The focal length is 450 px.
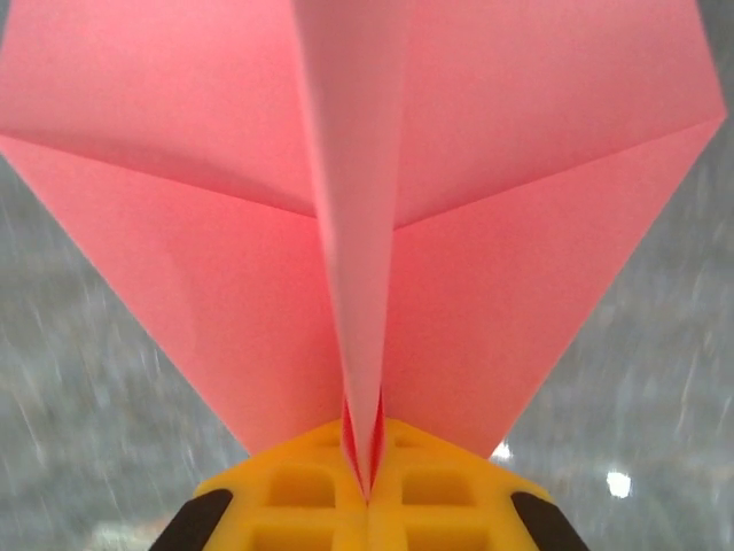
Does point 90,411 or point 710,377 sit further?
point 90,411

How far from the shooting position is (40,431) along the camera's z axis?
0.568ft

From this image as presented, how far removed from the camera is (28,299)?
0.537 ft

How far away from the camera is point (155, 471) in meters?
0.169

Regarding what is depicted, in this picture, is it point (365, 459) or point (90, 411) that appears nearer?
point (365, 459)

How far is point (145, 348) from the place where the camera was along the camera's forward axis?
16.1 cm

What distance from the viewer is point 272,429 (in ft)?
0.287

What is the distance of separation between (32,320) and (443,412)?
0.160 meters

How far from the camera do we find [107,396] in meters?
0.166

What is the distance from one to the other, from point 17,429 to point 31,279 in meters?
0.062

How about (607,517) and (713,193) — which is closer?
(713,193)

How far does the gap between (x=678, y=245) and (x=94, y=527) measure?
0.234 metres

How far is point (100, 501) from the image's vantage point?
17.5cm

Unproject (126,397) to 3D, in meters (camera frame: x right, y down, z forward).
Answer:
(-0.091, 0.047, 0.165)

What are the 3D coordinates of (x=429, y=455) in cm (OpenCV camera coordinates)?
(1.0, 3.0, 7.4)

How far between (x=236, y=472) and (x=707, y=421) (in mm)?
145

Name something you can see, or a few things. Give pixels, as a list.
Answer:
- salmon-pink paper plane (208, 230)

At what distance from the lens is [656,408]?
140 millimetres
